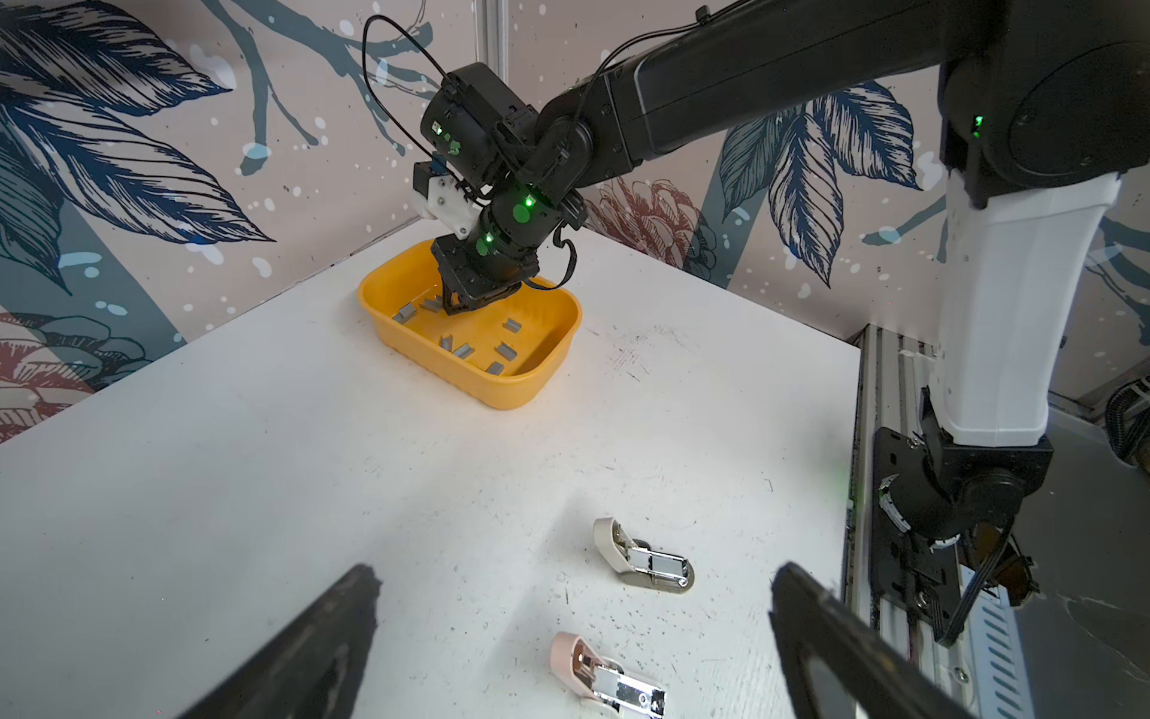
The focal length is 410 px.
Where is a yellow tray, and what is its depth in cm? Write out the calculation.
Location: (405, 280)
Endpoints: (365, 277), (561, 362)
Apparent size = sqrt((561 - 365)**2 + (362 - 277)**2) = 214 px
Real size ~ 25.2 cm
Distance from the camera = focal length * real size / apparent size = 410 * 25.2 / 214 = 48.3 cm
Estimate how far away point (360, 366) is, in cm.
47.1
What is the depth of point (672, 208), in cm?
69.1
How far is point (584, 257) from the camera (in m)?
0.672
